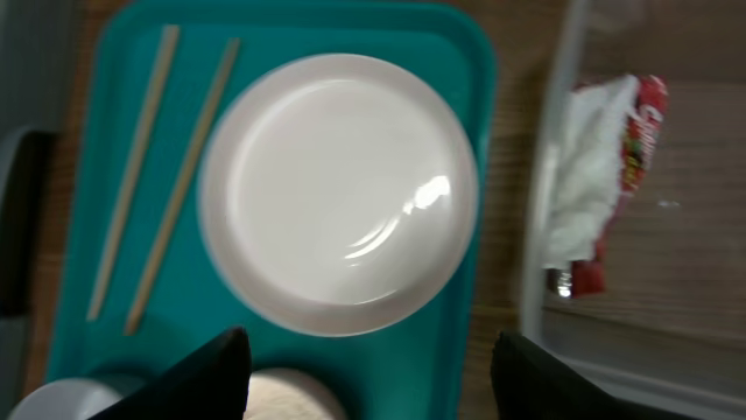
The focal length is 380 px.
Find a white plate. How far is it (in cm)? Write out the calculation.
Location: (338, 182)
Edge pixels: (338, 54), (338, 335)
Size in the image = 335 - 54 = 281 px
True size: about 18.3 cm
Distance from the camera = focal length * true size / size in the image = 380 * 18.3 / 281 = 24.7 cm
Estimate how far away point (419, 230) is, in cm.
24.9
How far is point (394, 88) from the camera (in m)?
0.24
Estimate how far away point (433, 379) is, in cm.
25.1
